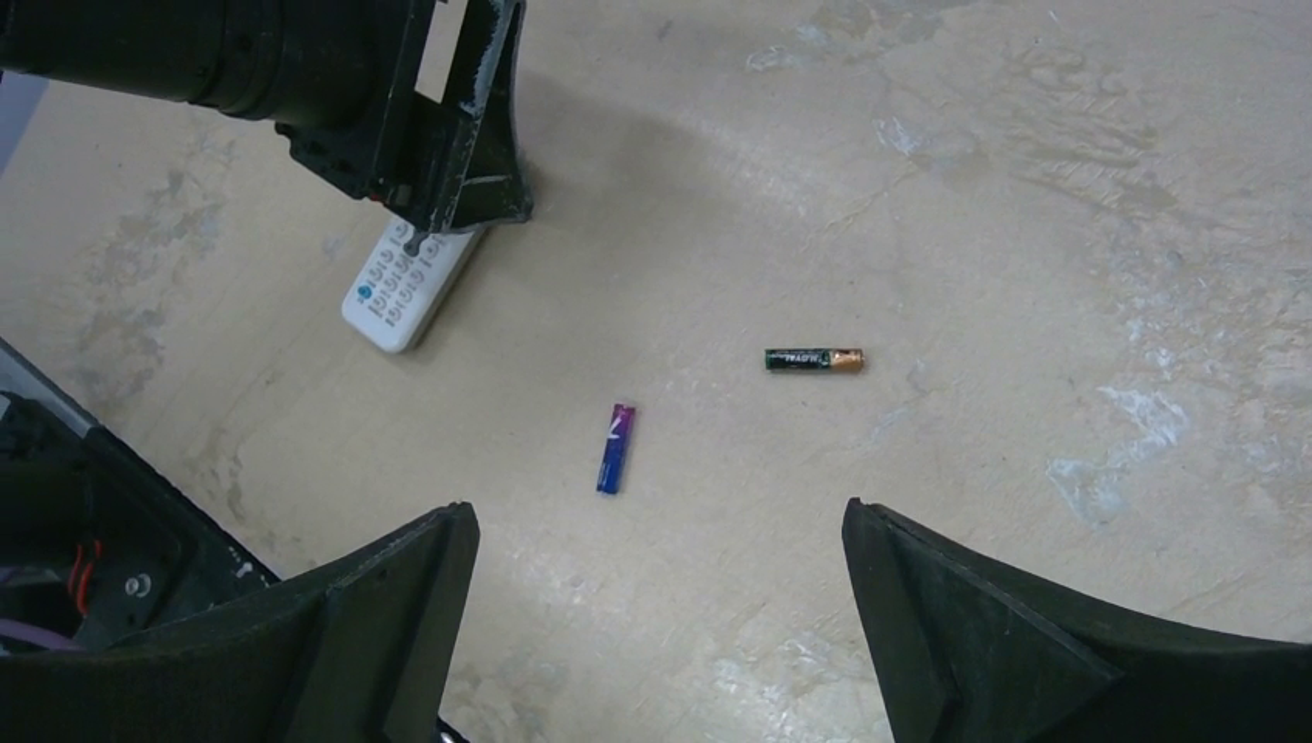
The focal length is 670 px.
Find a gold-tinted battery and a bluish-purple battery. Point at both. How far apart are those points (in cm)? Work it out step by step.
Gold-tinted battery: at (813, 359), depth ≈ 30.0 cm
Bluish-purple battery: at (615, 448), depth ≈ 32.2 cm
Difference in the image plane ≈ 9.9 cm
Depth difference = 32.2 − 30.0 = 2.2 cm
Straight-line distance = √(difference in the image plane² + depth difference²) = √(9.9² + 2.2²) = 10.1 cm
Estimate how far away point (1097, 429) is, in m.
0.269
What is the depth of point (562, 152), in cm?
36.7
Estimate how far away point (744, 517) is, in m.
0.307
